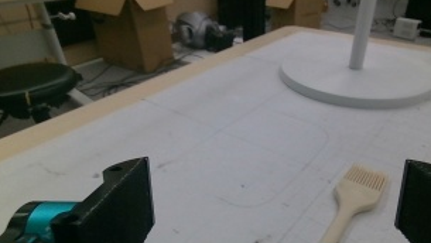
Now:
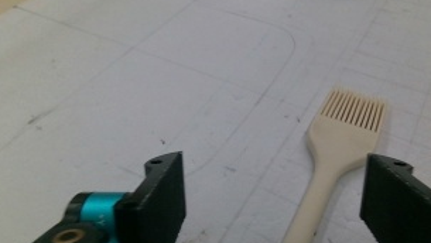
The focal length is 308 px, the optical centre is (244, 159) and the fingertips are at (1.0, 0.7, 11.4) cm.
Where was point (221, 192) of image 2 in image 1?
[279, 216]
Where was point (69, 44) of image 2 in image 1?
[180, 124]
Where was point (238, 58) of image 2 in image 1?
[290, 142]
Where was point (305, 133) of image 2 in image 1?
[334, 189]
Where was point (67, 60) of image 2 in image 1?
[179, 133]
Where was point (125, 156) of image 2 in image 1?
[218, 191]
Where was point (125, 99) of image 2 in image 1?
[217, 159]
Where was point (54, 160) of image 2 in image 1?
[175, 189]
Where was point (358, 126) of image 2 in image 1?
[367, 187]
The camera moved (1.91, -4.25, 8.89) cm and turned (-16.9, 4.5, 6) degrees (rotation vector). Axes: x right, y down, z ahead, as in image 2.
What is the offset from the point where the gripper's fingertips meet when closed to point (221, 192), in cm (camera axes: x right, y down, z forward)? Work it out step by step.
Same point in image 1: (279, 216)
Lens distortion: small
Without the rotation = (279, 216) rotated by (16.9, -4.5, -6) degrees = (255, 122)
Parallax in y = 122 - 192 = -70 px
Pixels from centre = 122 - 159 = -37 px
Depth = (focal length * move down - pixels from centre * move ahead) / parallax = (308 * (-4.25) - (-37) * 8.89) / (-70) = (-1309 - (-328.93)) / (-70) = -980.07 / (-70) = 14.0 cm
Right of the camera = (x - centre x) * depth / focal length = (221 - 244) * 14.0 / 308 = -1.0 cm
Down from the camera = (y - centre y) * depth / focal length = (192 - 159) * 14.0 / 308 = 1.5 cm
Offset = (right, down, depth) - fingertips = (-1.0, 1.5, 14.0) - (1.0, 0.7, 11.4) = (-2.0, 0.8, 2.6) cm
Would the fingertips close on that exact spot? no
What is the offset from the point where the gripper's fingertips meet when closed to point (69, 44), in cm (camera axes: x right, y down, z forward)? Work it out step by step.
Same point in image 1: (180, 124)
Lens distortion: small
Without the rotation = (180, 124) rotated by (16.9, -4.5, -6) degrees = (139, 33)
Parallax in x = 139 - 69 = 70 px
Pixels from centre = 139 - 244 = -105 px
Depth = (focal length * move right - pixels from centre * move ahead) / parallax = (308 * 1.91 - (-105) * 8.89) / 70 = (588.28 - (-933.45)) / 70 = 1521.73 / 70 = 21.7 cm
Right of the camera ~ -12.5 cm
Down from the camera ~ -8.2 cm
Offset = (right, down, depth) - fingertips = (-12.5, -8.2, 21.7) - (1.0, 0.7, 11.4) = (-13.5, -8.9, 10.3) cm
Would the fingertips close on that exact spot? no
